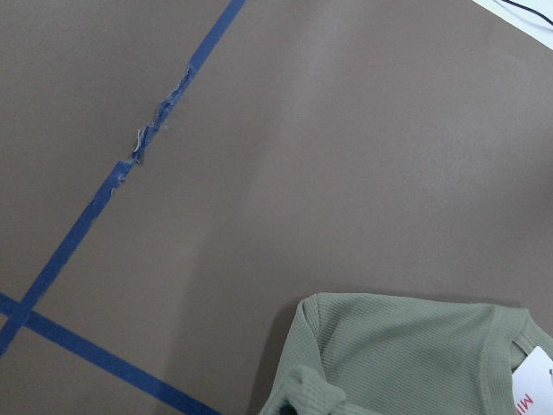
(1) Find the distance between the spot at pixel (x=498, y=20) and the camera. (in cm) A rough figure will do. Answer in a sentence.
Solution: The camera sees the spot at pixel (x=498, y=20) at a depth of 38 cm.
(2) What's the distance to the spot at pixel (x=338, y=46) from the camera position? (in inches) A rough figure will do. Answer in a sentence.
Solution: Measured from the camera, the spot at pixel (x=338, y=46) is 13 in away.
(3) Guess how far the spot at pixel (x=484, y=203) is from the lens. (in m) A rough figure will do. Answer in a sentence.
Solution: The spot at pixel (x=484, y=203) appears at a camera distance of 0.33 m.
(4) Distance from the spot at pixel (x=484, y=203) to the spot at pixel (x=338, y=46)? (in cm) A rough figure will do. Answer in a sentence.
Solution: distance from the spot at pixel (x=338, y=46) to the spot at pixel (x=484, y=203) is roughly 17 cm
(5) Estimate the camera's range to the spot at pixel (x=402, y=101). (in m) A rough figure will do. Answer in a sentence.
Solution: The distance between the lens and the spot at pixel (x=402, y=101) is 0.34 m.
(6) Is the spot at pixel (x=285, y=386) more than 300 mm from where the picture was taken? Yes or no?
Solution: no
